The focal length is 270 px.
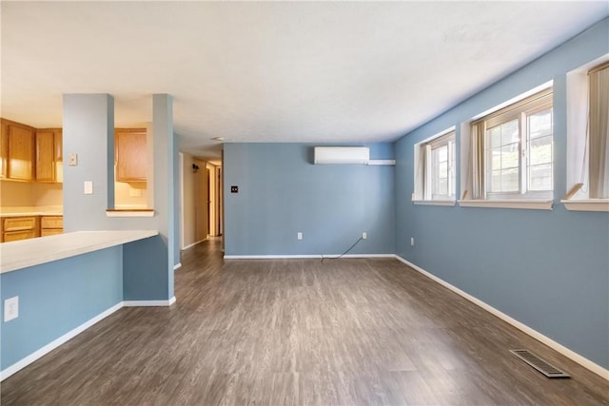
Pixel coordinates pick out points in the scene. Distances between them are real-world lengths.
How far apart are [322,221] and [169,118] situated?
10.2ft

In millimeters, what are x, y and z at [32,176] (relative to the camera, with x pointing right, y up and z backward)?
(-3992, 391, -3980)

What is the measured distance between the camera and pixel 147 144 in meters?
3.82

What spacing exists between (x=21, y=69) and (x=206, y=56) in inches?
61.7

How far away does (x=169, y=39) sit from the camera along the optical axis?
178 cm

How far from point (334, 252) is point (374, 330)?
2824 mm

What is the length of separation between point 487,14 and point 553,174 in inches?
48.7

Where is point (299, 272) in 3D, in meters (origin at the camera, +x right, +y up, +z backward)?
(-0.08, -1.05, -4.09)

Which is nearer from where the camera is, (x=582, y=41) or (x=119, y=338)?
(x=582, y=41)

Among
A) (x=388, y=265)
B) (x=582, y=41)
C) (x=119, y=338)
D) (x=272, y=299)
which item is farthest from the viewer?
(x=388, y=265)

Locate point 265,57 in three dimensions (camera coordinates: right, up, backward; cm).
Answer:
(-29, 108, -202)

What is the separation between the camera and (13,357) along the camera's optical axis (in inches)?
68.1

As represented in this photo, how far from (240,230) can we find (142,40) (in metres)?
3.63

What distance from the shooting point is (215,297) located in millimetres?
3066

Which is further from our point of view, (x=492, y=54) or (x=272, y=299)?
(x=272, y=299)

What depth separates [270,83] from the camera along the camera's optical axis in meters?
2.47

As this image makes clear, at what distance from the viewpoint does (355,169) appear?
510 cm

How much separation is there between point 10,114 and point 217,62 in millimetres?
3245

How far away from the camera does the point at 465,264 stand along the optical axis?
2957mm

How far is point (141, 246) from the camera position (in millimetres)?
2814

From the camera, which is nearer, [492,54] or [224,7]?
[224,7]

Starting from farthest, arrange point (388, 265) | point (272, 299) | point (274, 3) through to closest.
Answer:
point (388, 265) > point (272, 299) > point (274, 3)

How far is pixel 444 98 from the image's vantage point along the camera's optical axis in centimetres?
287
